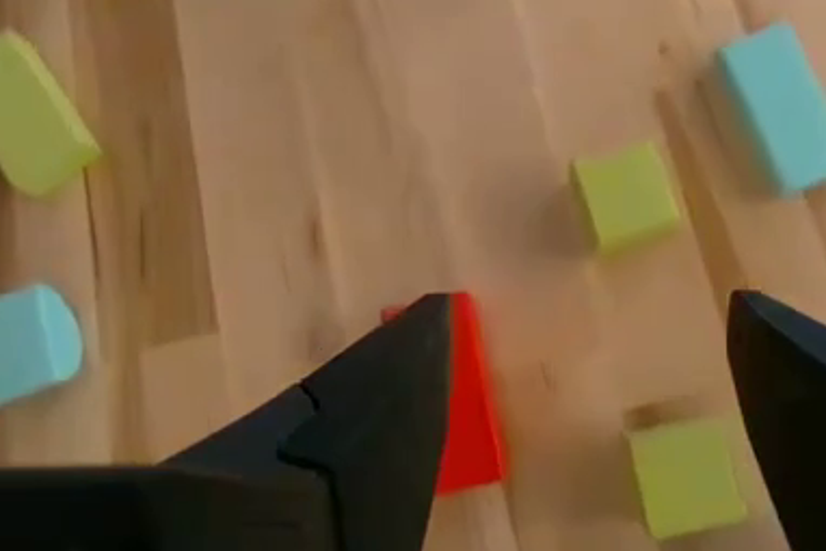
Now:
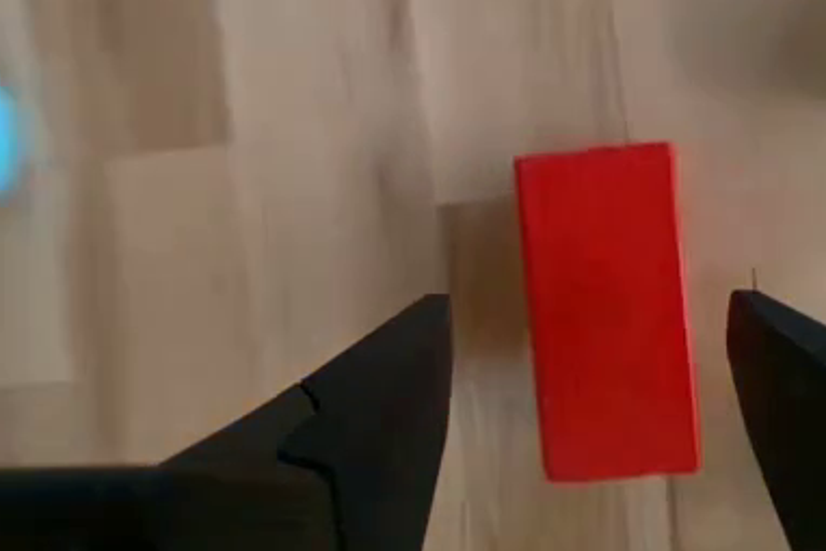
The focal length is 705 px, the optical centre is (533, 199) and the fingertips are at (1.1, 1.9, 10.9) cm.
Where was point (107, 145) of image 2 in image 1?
[140, 342]
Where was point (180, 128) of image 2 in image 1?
[186, 325]
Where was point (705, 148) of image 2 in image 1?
[504, 295]
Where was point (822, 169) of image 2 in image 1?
[575, 299]
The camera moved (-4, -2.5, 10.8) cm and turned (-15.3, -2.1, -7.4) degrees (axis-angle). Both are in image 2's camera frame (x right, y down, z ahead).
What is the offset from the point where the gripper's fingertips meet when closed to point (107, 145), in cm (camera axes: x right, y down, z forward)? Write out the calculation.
Match in image 1: (140, 342)
Lens distortion: small
Corrected for the turn = (140, 342) rotated by (15.3, 2.1, 7.4) degrees = (174, 103)
Disparity in x = 174 - 107 = 67 px
Pixels from centre = 174 - 533 = -359 px
Depth = (focal length * move right - pixels from centre * move ahead) / disparity = (705 * (-4) - (-359) * 10.8) / 67 = (-2820 - (-3877.2)) / 67 = 1057.2 / 67 = 15.8 cm
Right of the camera ≈ -9.7 cm
Down from the camera ≈ -1.2 cm
From the fingertips = (right, down, depth) - fingertips = (-9.7, -1.2, 15.8) - (1.1, 1.9, 10.9) = (-10.8, -3.1, 4.9) cm
Is that point where the fingertips would close? no
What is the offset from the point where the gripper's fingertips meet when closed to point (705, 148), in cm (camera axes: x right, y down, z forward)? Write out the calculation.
Match in image 1: (504, 295)
Lens distortion: small
Corrected for the turn = (504, 295) rotated by (15.3, 2.1, 7.4) degrees = (530, 103)
Disparity in x = 530 - 705 = -175 px
Pixels from centre = 530 - 533 = -3 px
Depth = (focal length * move right - pixels from centre * move ahead) / disparity = (705 * (-4) - (-3) * 10.8) / (-175) = (-2820 - (-32.4)) / (-175) = -2787.6 / (-175) = 15.9 cm
Right of the camera = (x - centre x) * depth / focal length = (705 - 533) * 15.9 / 705 = 3.9 cm
Down from the camera = (y - centre y) * depth / focal length = (148 - 199) * 15.9 / 705 = -1.2 cm
From the fingertips = (right, down, depth) - fingertips = (3.9, -1.2, 15.9) - (1.1, 1.9, 10.9) = (2.8, -3.1, 5.0) cm
Is that point where the fingertips would close? no
